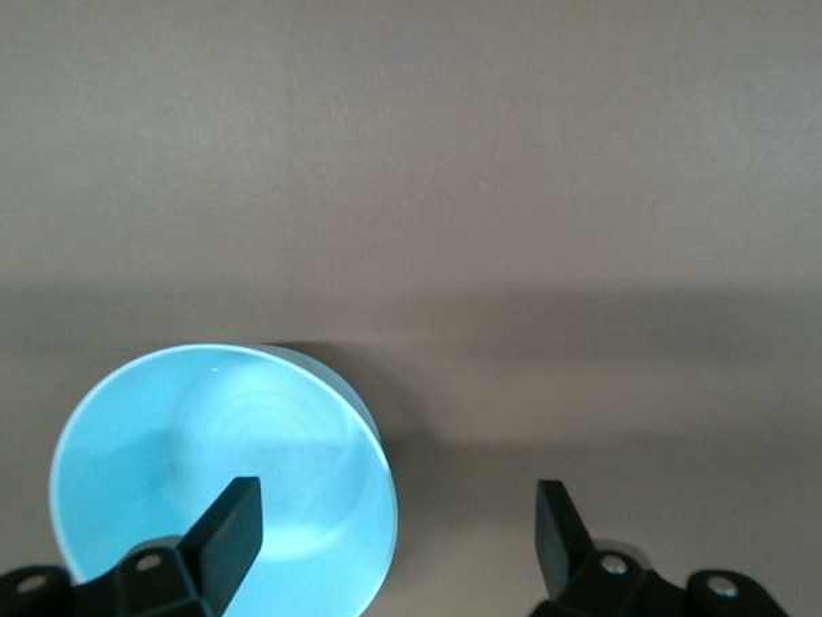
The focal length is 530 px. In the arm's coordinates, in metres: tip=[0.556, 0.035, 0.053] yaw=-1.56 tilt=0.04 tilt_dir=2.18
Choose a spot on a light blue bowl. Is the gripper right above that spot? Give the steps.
Light blue bowl: at (185, 419)
Where the gripper would land: (414, 431)
Error right in the image ≈ -0.096 m
Error up in the image ≈ 0.006 m
Image right, in the arm's axes = (cos(yaw), sin(yaw)) = (cos(-1.56), sin(-1.56)) = (0.011, -1.000)
Image up, in the arm's axes = (-sin(yaw), cos(yaw)) = (1.000, 0.011)
Move = error right × image right + error up × image up = -0.096 × (0.011, -1.000) + 0.006 × (1.000, 0.011) = (0.005, 0.096) m
New position = tip + move = (0.556, 0.035) + (0.005, 0.096) = (0.561, 0.131) m
Distance to move = √(0.005² + 0.096²) = 0.096 m
Lined up (within 0.02 m)? 0.096 ≥ 0.02, so no
